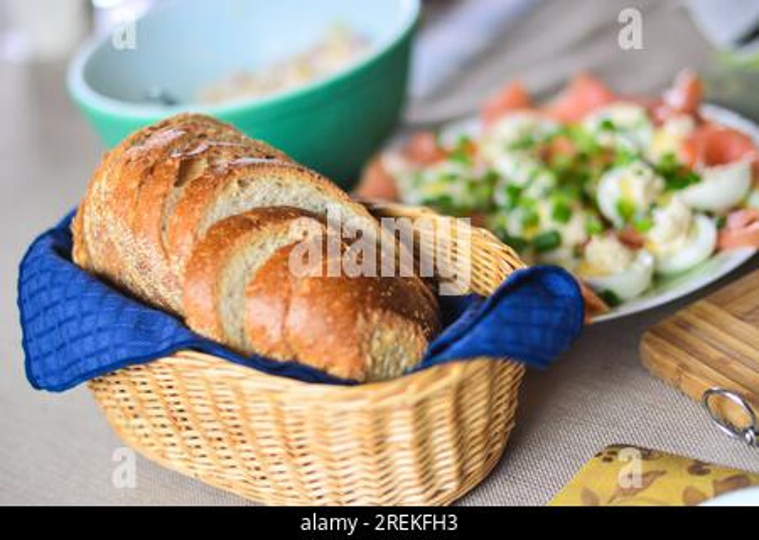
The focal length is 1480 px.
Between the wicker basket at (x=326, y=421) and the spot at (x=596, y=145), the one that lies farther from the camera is the spot at (x=596, y=145).
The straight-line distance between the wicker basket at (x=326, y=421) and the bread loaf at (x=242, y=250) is 4.5 inches.
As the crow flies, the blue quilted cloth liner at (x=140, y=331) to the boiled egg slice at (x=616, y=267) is 13.7 inches.
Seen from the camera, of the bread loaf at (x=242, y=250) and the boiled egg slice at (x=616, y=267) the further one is the boiled egg slice.
